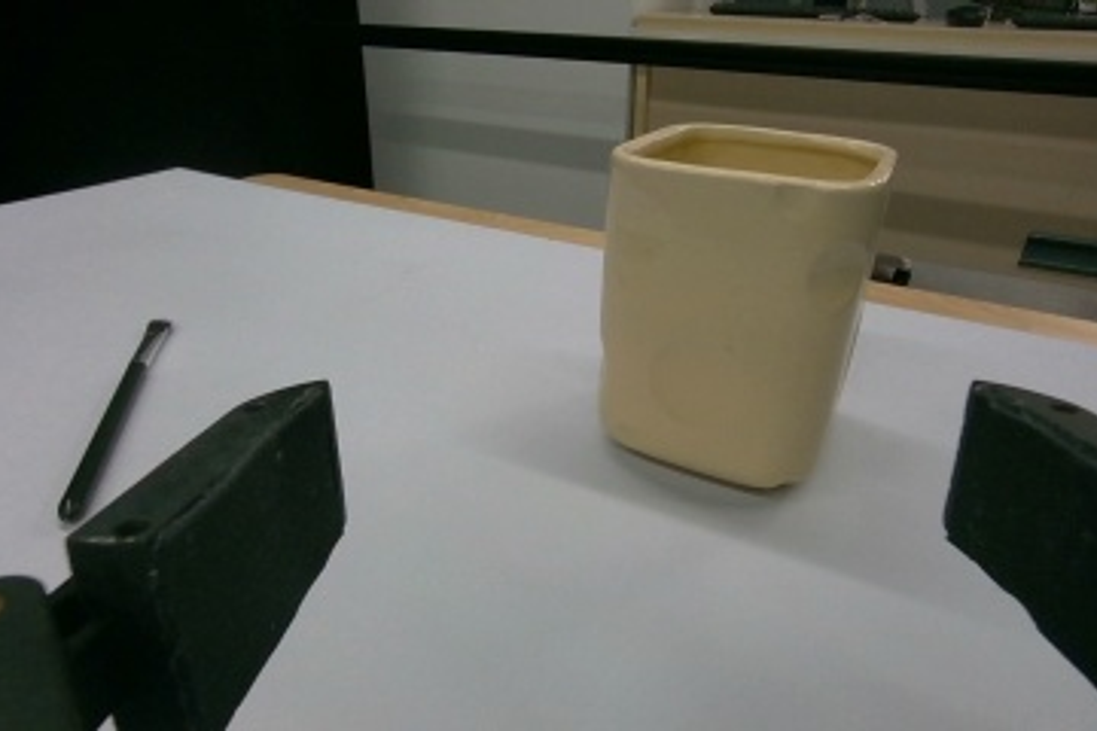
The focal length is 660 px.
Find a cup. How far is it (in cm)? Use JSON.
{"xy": [738, 296], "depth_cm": 19.5}
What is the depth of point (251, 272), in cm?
39.9
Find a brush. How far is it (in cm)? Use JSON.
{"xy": [111, 415], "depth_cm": 25.5}
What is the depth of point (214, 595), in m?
0.06
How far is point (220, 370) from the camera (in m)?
0.30
